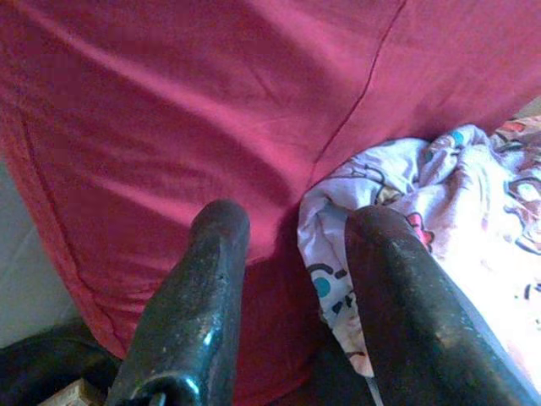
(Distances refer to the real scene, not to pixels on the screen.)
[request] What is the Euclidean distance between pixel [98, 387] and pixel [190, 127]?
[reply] About 0.581m.
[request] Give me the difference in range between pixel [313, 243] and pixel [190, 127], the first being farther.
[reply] About 0.231m.
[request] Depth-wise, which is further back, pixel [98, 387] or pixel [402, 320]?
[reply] Pixel [98, 387].
